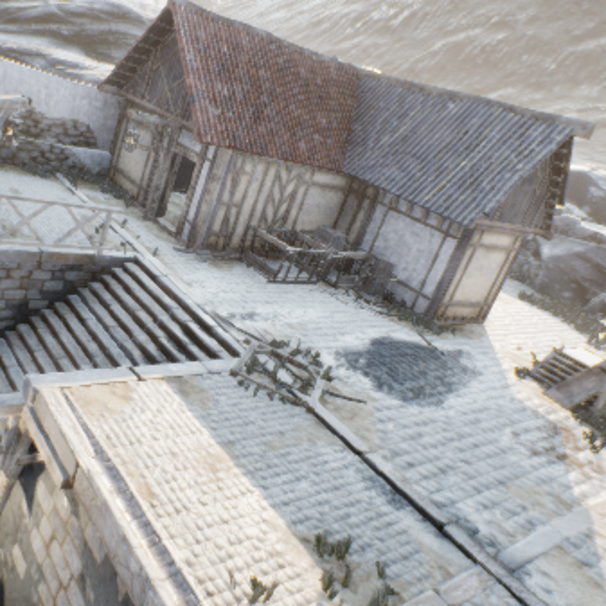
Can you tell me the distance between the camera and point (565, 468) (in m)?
11.7

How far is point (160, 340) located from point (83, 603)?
17.6 feet

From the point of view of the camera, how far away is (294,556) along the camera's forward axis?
271 inches

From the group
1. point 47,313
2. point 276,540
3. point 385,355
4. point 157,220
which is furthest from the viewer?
point 157,220

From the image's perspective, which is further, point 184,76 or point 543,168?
point 543,168

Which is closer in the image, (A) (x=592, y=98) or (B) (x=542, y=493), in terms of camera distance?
(B) (x=542, y=493)

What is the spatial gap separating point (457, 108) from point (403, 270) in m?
4.95

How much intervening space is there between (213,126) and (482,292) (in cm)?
922

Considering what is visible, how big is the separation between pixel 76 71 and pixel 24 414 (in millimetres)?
18638

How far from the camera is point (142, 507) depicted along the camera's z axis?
20.9 ft

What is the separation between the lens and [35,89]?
16187 millimetres

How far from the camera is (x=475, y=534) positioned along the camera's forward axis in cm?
869

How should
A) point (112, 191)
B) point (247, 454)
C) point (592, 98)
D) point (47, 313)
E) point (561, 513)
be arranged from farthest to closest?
point (592, 98) → point (112, 191) → point (47, 313) → point (561, 513) → point (247, 454)

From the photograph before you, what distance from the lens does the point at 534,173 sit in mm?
16553

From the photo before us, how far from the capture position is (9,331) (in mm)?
11981

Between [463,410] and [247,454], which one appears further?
[463,410]

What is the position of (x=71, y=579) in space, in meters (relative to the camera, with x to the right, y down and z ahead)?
(-2.81, 3.31, 6.82)

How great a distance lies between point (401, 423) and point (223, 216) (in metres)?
7.35

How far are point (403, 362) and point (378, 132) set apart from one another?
791cm

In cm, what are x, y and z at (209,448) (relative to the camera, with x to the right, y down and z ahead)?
(-133, 197, 797)

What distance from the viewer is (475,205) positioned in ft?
49.7

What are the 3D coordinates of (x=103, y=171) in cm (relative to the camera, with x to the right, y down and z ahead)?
(-671, -443, 1815)

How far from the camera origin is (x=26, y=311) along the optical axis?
1205cm
